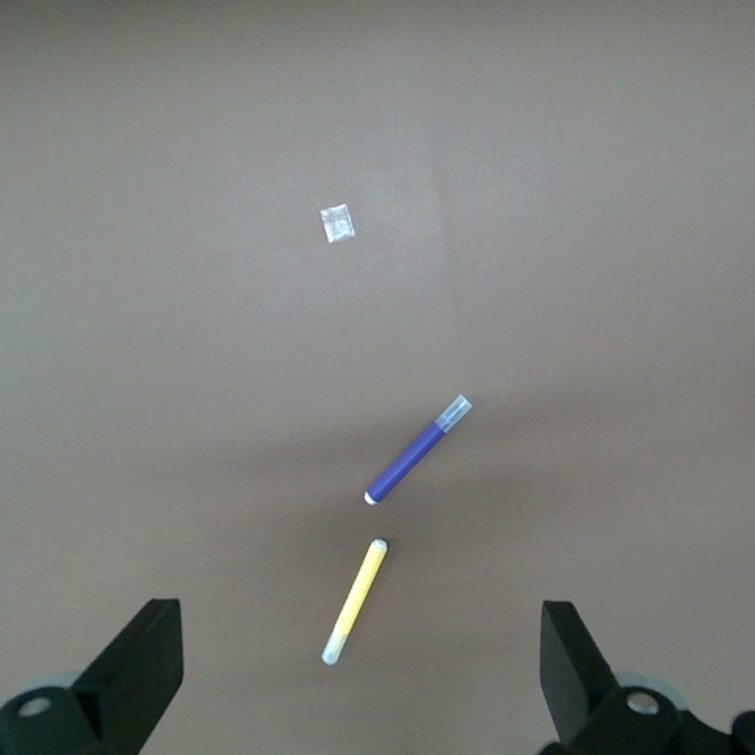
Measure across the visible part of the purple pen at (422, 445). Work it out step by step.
Real span ≈ 13.1 cm
Opposite edges: (366, 502), (466, 402)
Apparent span = √((466 - 366)² + (502 - 402)²) = 141 px
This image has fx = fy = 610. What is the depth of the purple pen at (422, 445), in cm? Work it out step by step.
Depth = focal length × real span / apparent span = 610 × 13.1 / 141 = 56.7 cm
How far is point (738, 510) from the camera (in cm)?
57.9
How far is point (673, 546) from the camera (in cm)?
58.4
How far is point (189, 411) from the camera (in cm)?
56.2
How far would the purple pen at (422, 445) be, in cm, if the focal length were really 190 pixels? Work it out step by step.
Depth = focal length × real span / apparent span = 190 × 13.1 / 141 = 17.7 cm
